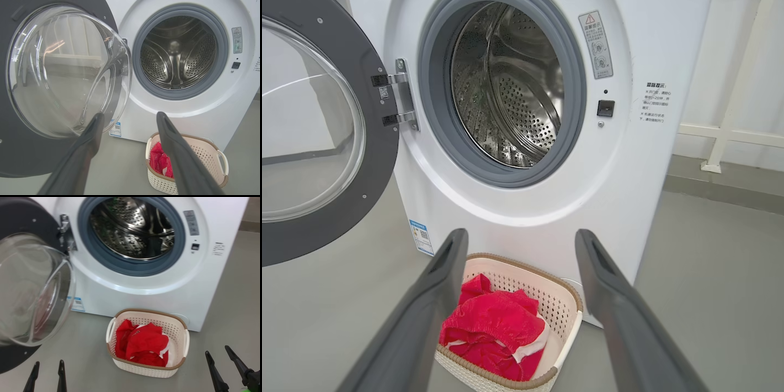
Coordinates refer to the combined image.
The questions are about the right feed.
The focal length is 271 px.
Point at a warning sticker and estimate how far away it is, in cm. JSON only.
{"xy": [595, 43], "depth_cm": 35.8}
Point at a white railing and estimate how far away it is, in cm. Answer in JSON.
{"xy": [767, 138], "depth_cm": 101.6}
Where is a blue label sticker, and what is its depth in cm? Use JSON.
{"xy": [420, 237], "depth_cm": 79.2}
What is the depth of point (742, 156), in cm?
116.4
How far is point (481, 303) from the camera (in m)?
0.525
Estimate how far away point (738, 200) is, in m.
1.033
